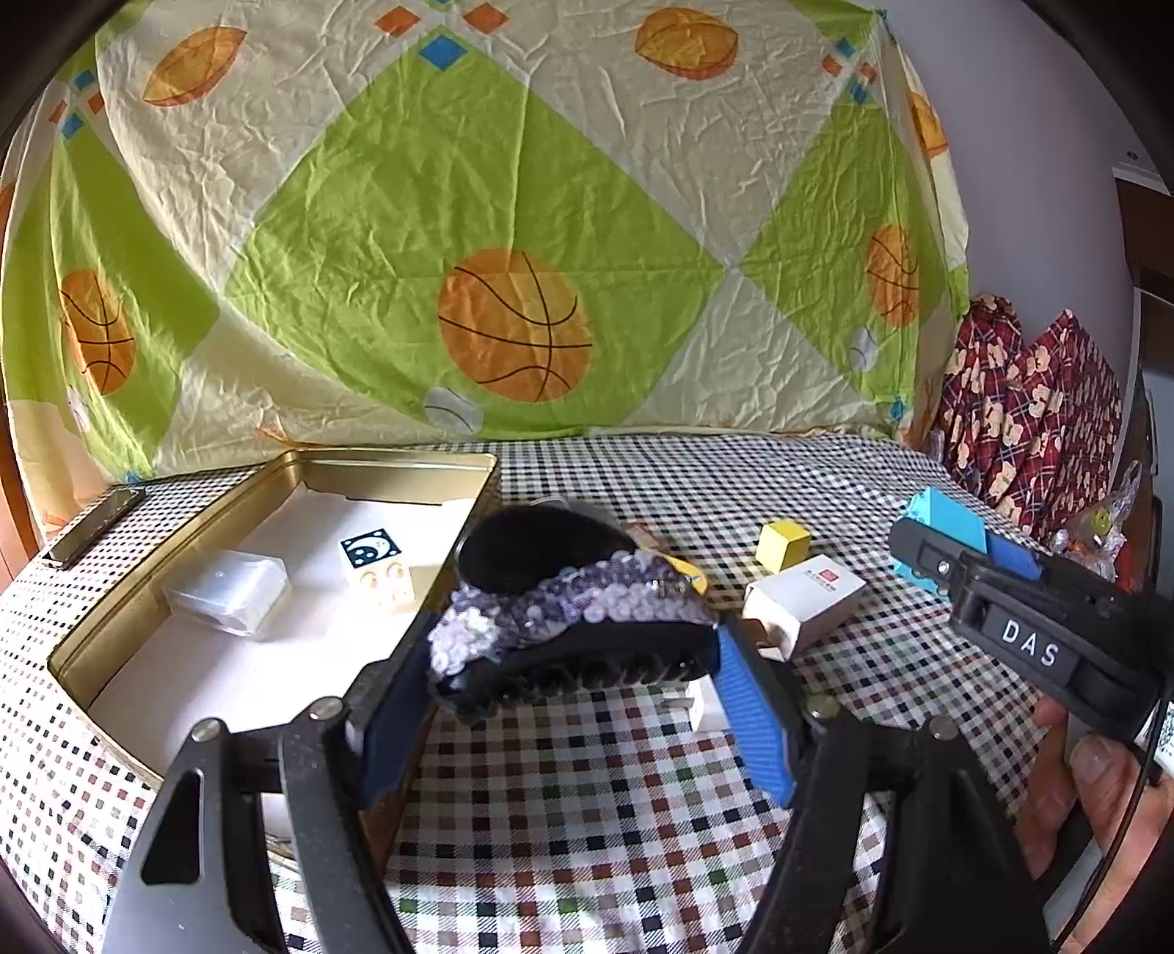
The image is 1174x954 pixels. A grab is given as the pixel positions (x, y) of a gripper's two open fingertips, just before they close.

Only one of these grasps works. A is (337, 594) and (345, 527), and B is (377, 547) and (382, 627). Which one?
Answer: B

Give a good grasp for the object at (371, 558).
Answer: [[333, 597], [420, 572]]

